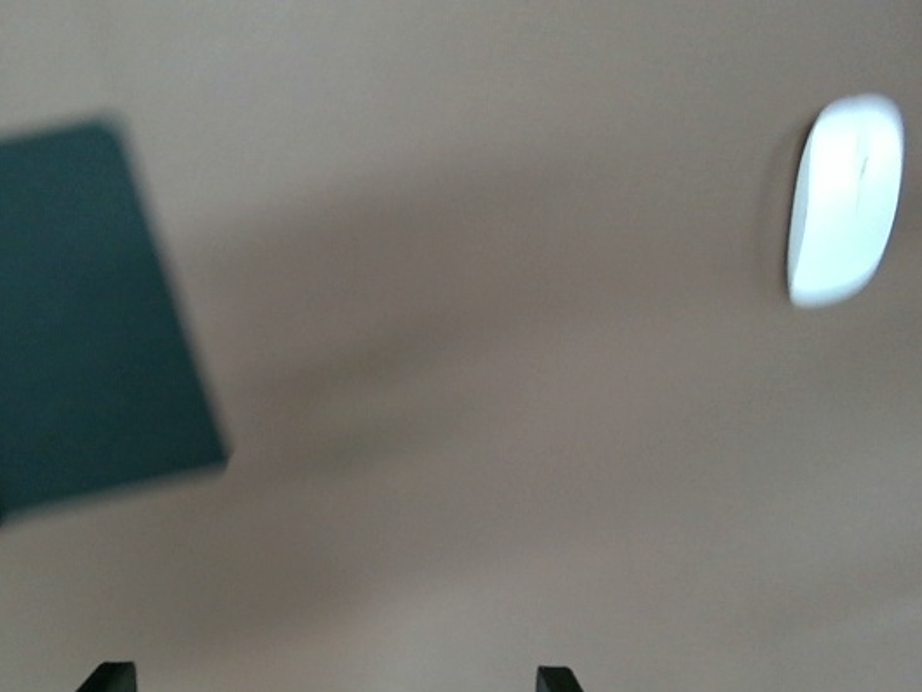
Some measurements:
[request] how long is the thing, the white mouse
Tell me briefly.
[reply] Approximately 11.8 cm.
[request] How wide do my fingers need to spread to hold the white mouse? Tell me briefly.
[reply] Something like 6.0 cm.
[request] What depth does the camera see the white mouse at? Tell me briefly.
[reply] I'd say 38.0 cm.
